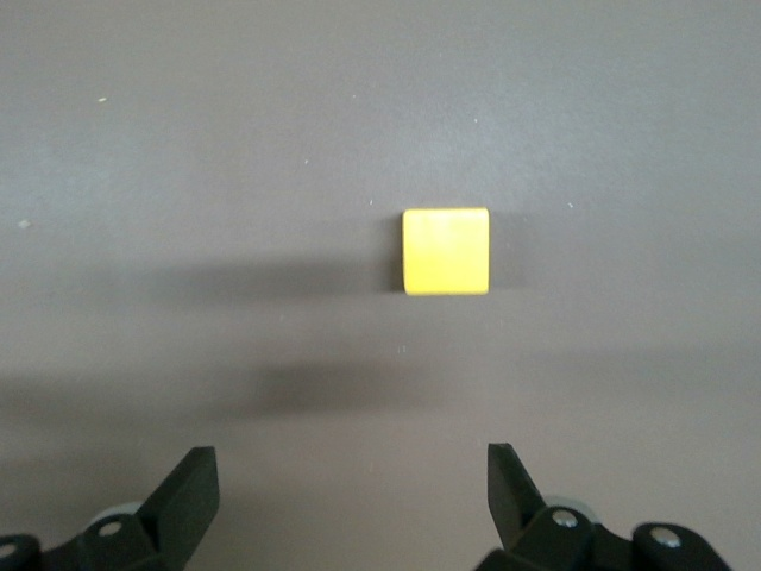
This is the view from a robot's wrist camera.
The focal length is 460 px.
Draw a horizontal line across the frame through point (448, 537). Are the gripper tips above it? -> Yes.
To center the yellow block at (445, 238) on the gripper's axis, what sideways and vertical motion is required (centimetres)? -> Right: 4.7 cm, then up: 7.6 cm.
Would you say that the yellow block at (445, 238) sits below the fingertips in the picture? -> No.
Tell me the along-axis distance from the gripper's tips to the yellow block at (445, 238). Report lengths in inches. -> Approximately 4.2 in.
